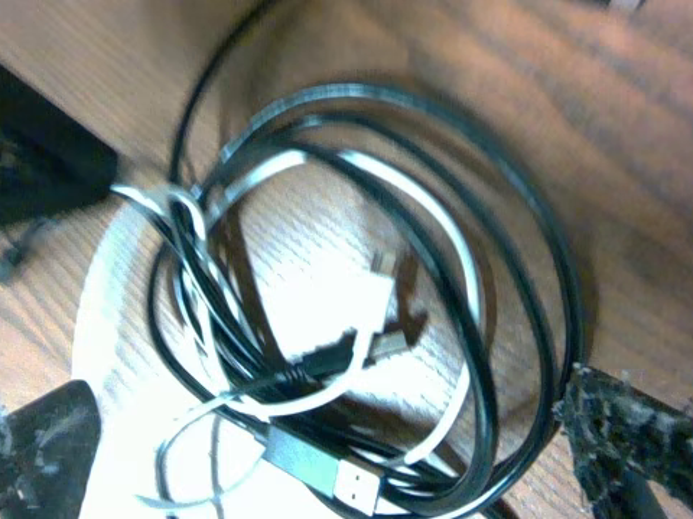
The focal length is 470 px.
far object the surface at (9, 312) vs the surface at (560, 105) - the surface at (9, 312)
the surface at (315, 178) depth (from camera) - 16.3 centimetres
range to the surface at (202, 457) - 18.6 centimetres
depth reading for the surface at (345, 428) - 16.2 centimetres
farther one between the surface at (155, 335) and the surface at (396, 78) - the surface at (155, 335)
